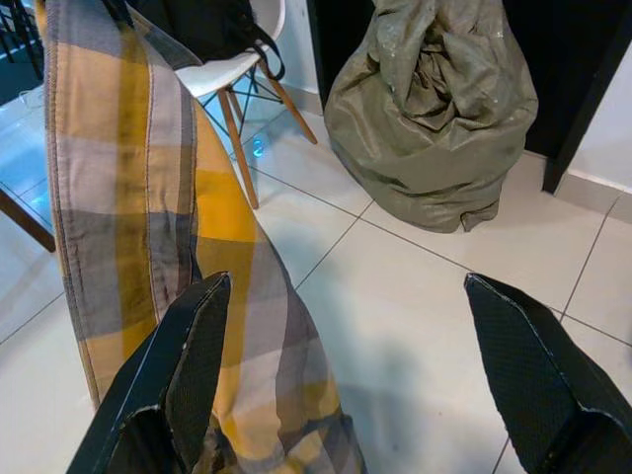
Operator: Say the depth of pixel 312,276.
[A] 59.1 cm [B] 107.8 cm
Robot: B
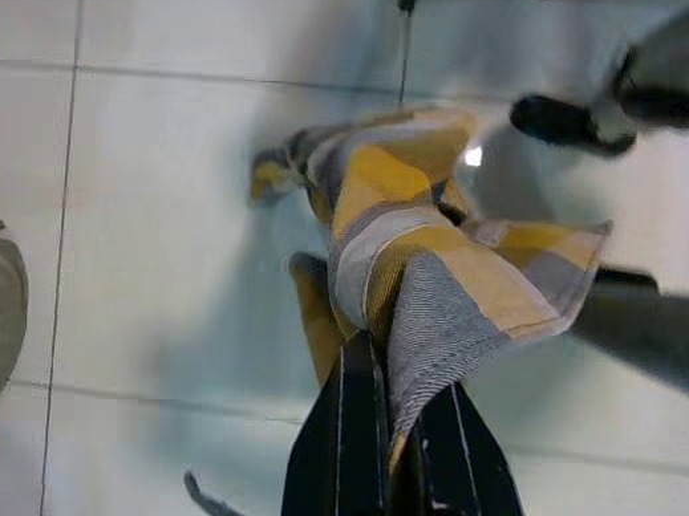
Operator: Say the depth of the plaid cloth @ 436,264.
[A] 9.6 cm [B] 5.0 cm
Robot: A
